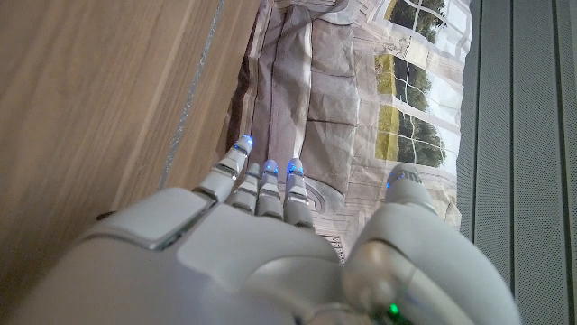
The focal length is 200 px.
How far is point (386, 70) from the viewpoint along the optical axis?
645 mm

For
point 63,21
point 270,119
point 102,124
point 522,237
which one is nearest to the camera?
point 63,21

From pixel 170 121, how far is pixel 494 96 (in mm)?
1879

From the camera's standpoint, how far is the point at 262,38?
0.65m

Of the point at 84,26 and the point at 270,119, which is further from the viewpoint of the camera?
the point at 270,119

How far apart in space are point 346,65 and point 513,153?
1216 millimetres

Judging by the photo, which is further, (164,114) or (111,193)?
(164,114)

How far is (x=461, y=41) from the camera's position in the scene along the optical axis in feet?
2.68

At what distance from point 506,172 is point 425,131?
0.96 m

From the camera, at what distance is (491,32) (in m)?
1.44

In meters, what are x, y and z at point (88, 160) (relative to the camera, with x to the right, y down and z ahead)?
(-0.156, -0.006, 0.153)

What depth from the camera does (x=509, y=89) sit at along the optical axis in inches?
49.83

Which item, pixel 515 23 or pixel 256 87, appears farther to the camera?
pixel 515 23

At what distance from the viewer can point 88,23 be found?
12.6 centimetres

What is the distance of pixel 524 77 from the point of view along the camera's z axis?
122.2 cm

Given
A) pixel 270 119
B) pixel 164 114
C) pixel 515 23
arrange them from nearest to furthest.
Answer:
pixel 164 114, pixel 270 119, pixel 515 23

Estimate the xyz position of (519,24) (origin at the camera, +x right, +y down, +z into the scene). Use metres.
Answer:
(1.490, -0.873, 1.311)

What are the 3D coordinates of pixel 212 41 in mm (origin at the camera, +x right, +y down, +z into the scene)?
(-133, -197, 334)

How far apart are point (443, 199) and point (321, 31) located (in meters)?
0.64

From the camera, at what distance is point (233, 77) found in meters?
0.54

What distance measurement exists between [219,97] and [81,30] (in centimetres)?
34.6

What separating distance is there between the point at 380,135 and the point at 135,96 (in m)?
0.58

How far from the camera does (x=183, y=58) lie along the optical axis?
25.5 centimetres
